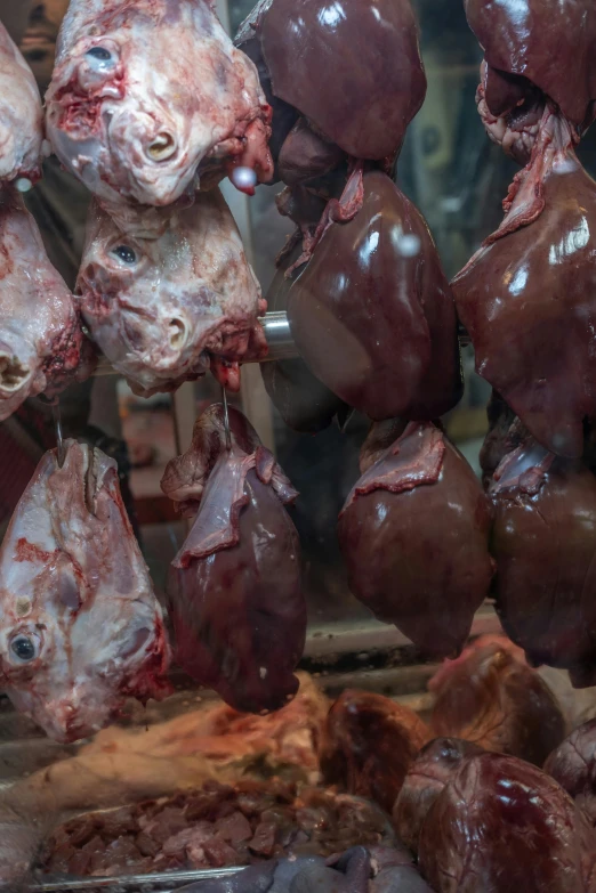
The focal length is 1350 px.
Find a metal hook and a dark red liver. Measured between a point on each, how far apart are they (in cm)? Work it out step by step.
Metal hook: pixel (226, 420), depth ≈ 145.5 cm
Dark red liver: pixel (379, 310), depth ≈ 134.8 cm
Gap across the image ≈ 19.1 cm
Depth gap = 145.5 - 134.8 = 10.7 cm
Distance = √(gap across the image² + depth gap²) = √(19.1² + 10.7²) = 21.9 cm
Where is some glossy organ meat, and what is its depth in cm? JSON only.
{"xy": [239, 577], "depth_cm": 140.5}
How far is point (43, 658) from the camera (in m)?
1.39
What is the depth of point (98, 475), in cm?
144.4
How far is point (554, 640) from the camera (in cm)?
147.8
